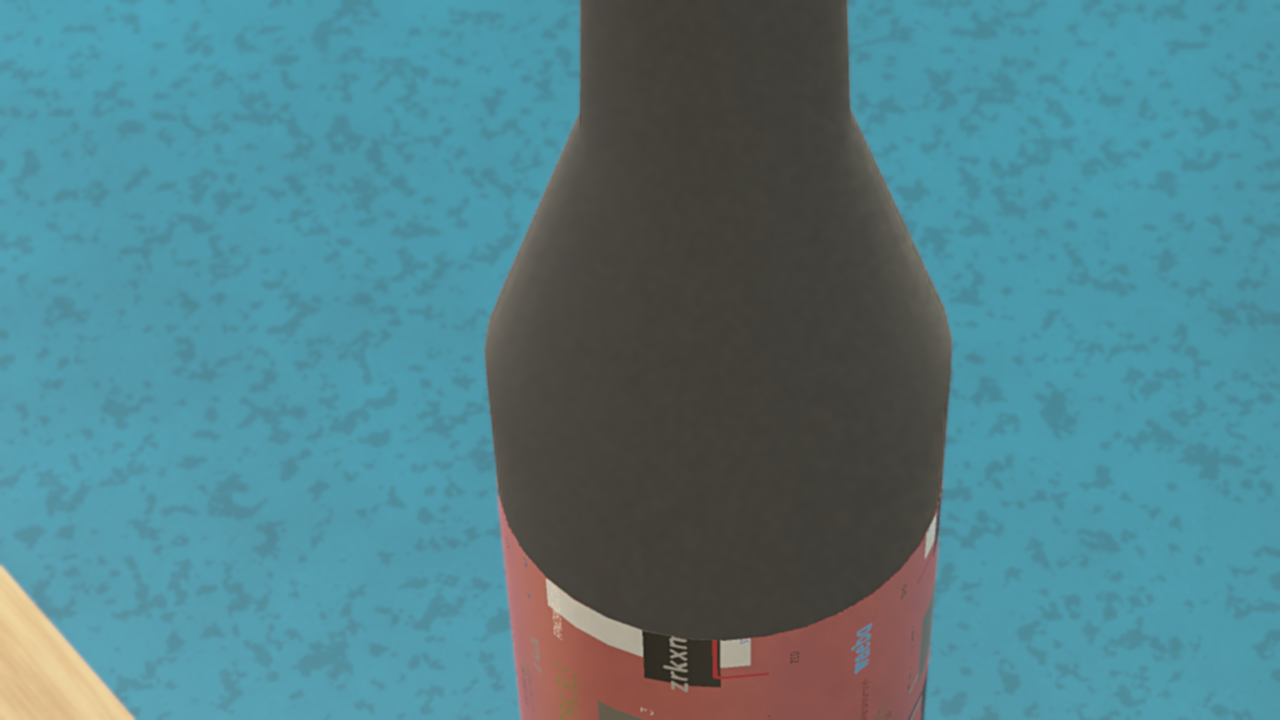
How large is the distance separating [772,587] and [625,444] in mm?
29

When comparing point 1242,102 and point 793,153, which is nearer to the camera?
point 793,153

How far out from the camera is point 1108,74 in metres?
0.597

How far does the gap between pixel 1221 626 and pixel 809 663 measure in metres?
0.157

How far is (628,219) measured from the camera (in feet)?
1.067

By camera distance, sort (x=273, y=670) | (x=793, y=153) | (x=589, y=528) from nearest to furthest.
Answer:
(x=793, y=153) → (x=589, y=528) → (x=273, y=670)

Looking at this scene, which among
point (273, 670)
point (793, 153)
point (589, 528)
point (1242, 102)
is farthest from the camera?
point (1242, 102)

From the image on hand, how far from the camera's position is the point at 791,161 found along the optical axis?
1.045ft

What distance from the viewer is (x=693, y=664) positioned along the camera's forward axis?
0.362 meters

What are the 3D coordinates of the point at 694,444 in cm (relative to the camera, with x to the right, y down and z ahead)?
(0.7, 1.0, 33.6)

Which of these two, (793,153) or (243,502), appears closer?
(793,153)

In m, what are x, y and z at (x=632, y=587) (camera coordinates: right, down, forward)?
(-0.001, 0.029, 0.354)

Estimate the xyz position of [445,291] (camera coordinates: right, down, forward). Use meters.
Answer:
(-0.039, -0.014, 0.559)

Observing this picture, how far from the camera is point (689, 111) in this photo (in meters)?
0.311

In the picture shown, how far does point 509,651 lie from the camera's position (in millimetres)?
500

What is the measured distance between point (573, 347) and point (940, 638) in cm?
18.0

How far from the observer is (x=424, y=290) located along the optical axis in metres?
0.560

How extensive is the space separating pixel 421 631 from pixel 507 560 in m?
0.125

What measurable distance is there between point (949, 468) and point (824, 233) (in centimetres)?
20.4

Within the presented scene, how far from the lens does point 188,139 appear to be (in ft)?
1.940

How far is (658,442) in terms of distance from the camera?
33.7 centimetres

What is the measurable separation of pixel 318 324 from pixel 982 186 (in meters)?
0.138
